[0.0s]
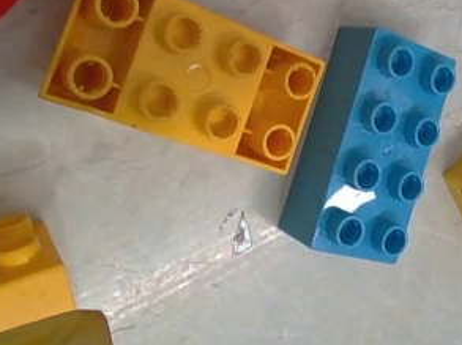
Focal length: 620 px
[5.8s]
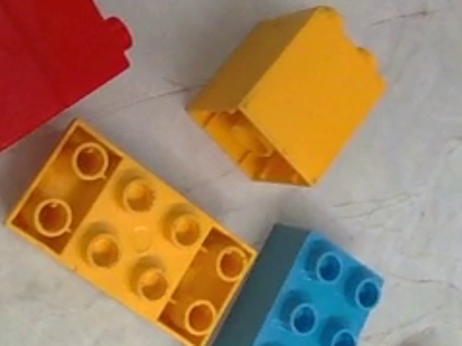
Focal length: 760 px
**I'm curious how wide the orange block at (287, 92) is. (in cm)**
5.0 cm

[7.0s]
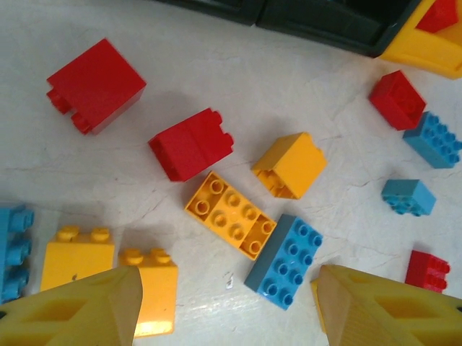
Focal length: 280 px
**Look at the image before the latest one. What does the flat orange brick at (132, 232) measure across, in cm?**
3.1 cm

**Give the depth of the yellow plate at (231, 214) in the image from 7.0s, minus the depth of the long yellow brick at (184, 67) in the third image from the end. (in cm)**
4.7 cm

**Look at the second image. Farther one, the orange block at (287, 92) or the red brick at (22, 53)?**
The orange block

